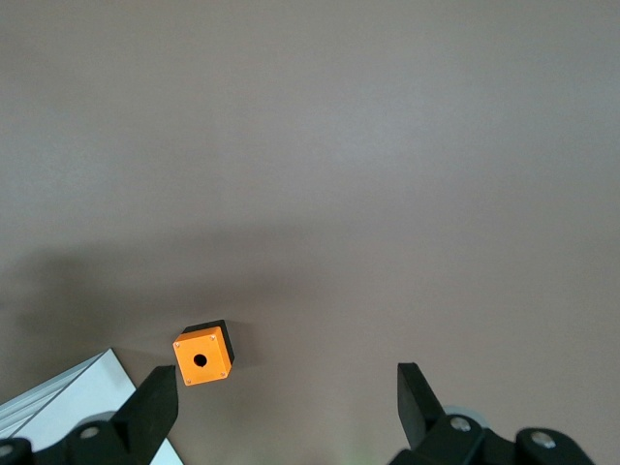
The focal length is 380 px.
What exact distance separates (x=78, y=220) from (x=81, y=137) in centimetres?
13.8

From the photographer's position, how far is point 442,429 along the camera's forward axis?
4.06 inches

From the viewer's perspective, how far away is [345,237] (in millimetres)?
630

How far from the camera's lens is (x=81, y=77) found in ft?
1.935

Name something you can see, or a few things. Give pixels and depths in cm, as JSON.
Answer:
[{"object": "orange cube", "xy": [203, 355], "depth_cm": 60.0}, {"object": "cabinet", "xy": [67, 397], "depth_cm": 53.1}]

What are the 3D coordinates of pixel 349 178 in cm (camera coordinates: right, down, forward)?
(6.0, -9.0, 61.3)

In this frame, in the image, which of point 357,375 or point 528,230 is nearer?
point 528,230

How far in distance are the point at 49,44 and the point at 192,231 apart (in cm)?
36.3

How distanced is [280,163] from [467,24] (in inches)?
14.12

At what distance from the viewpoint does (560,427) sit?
68.8cm

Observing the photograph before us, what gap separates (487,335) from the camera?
2.159 ft

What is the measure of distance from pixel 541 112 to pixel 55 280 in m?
0.858

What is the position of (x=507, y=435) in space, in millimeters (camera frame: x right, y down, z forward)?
(363, 375, 691)

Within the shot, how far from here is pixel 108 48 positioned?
0.582m

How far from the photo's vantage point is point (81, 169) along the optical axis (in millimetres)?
615

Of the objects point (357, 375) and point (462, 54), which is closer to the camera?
point (462, 54)

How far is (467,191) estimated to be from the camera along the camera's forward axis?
24.21 inches

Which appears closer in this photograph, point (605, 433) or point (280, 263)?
point (280, 263)
